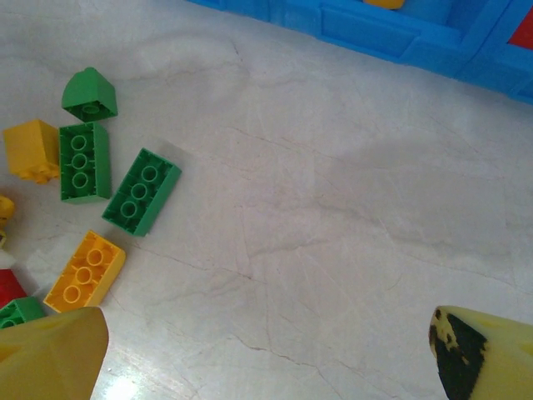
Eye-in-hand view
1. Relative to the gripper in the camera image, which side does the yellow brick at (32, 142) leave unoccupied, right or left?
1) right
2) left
1
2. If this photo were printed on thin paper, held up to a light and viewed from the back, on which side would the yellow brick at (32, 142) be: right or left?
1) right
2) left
1
